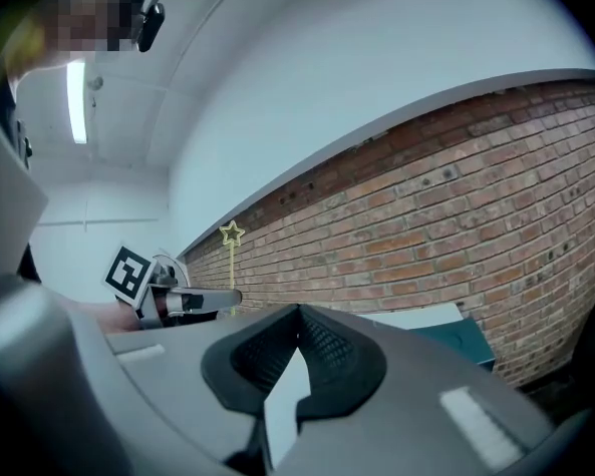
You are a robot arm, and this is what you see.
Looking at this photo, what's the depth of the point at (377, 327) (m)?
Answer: 0.071 metres.
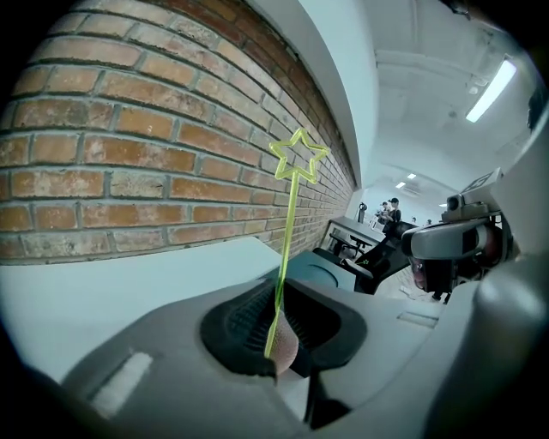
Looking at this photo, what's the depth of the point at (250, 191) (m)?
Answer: 0.401 metres.
